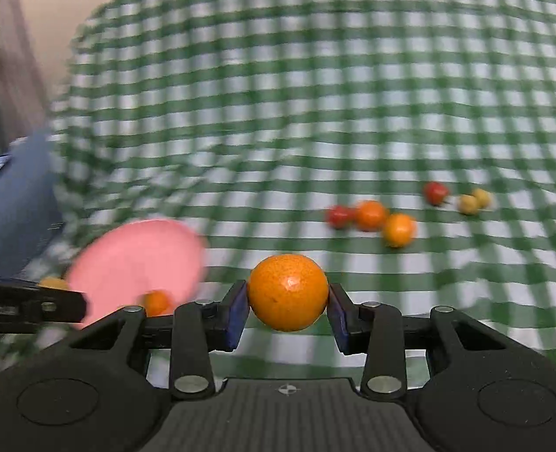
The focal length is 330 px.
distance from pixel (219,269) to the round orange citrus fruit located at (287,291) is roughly 28.1 cm
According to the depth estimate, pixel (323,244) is 40.1 cm from the camera.
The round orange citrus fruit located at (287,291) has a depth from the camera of 12.9 cm.
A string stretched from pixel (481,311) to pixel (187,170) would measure 51.1 cm.
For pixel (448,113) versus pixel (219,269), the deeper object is pixel (448,113).
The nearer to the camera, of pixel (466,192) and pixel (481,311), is pixel (481,311).
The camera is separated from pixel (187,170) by 57.7 cm.
